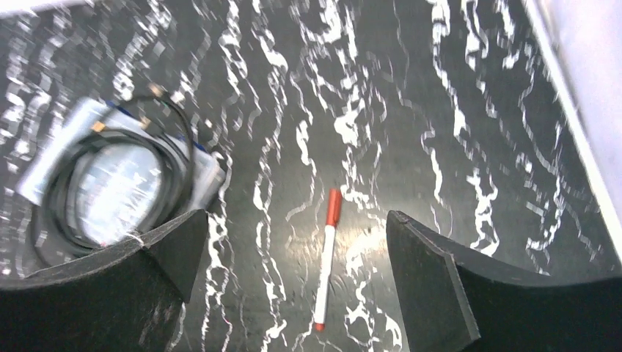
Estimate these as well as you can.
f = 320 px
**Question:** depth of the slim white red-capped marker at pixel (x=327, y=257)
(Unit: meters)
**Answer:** about 0.329 m

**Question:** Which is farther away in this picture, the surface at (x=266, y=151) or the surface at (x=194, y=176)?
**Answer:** the surface at (x=266, y=151)

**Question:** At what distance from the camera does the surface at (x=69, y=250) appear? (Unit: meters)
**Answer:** about 0.311 m

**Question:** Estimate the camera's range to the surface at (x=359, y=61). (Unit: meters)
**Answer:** about 0.399 m

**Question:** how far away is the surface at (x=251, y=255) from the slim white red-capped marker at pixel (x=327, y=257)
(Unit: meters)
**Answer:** about 0.082 m

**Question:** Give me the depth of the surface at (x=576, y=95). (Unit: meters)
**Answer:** about 0.348 m

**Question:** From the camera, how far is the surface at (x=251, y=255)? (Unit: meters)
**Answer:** about 0.343 m

